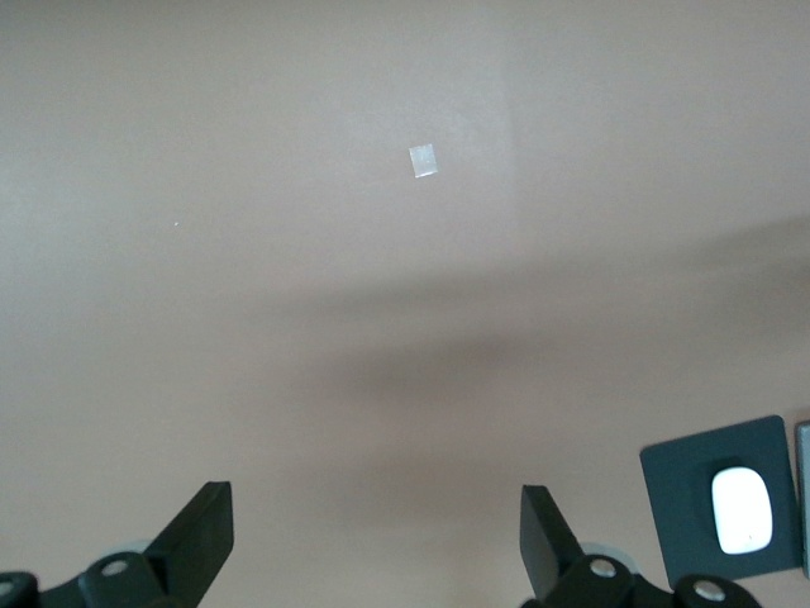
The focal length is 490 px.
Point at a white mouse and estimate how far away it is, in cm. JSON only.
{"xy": [742, 511], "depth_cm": 55.7}
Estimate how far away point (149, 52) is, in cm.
49.9
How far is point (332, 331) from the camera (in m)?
0.555
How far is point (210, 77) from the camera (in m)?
0.502
